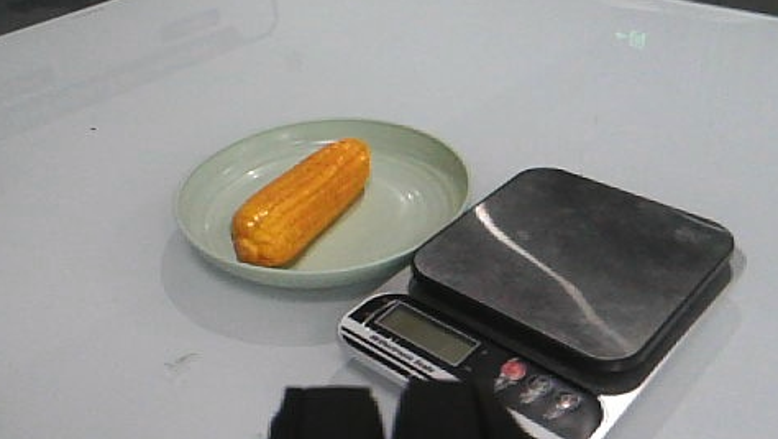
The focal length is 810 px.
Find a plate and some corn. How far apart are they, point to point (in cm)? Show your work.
Plate: at (416, 189), depth ≈ 57.2 cm
Corn: at (288, 214), depth ≈ 49.4 cm
Gap across the image ≈ 8.5 cm
Depth gap = 57.2 - 49.4 = 7.8 cm
Distance = √(gap across the image² + depth gap²) = √(8.5² + 7.8²) = 11.5 cm
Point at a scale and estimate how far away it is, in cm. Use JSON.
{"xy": [555, 293], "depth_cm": 42.0}
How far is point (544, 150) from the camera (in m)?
0.628
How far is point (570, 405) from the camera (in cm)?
37.2
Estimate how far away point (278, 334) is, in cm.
46.6
